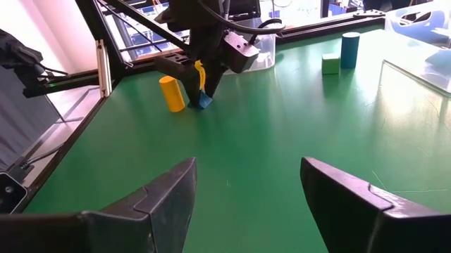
Should a centred tool travel away from or towards the right side of the frame to grab the blue cylinder located at (351,37)?
[A] away from
[B] towards
B
Pulling a string tight with the yellow block located at (168,86) as the anchor and the small green block located at (331,58) as the far end, which way does it stretch in the image, left or right?
[A] left
[B] right
B
From the camera's view, does the yellow block located at (168,86) add to the count of things on the gripper's right side?
[A] no
[B] yes
A
To drag the small green block located at (331,58) away from the centre of the photo, which way should it be pulled, right or left?
[A] right
[B] left
A
